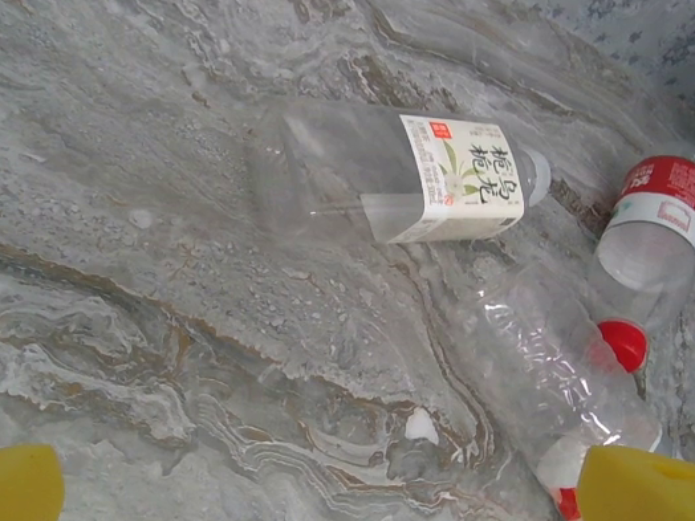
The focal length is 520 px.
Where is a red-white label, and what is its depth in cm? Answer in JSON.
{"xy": [669, 191], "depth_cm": 37.4}
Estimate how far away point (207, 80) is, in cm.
29.3
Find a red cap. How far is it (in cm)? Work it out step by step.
Position in the image: (628, 338)
Opposite edges: (614, 320), (642, 364)
Apparent span = √((642 − 614)² + (364 − 320)²) = 52 px
Actual span ≈ 3.1 cm
Distance = focal length × actual span / apparent span = 520 × 3.1 / 52 = 31.0 cm
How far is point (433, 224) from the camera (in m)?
0.283
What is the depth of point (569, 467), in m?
0.266
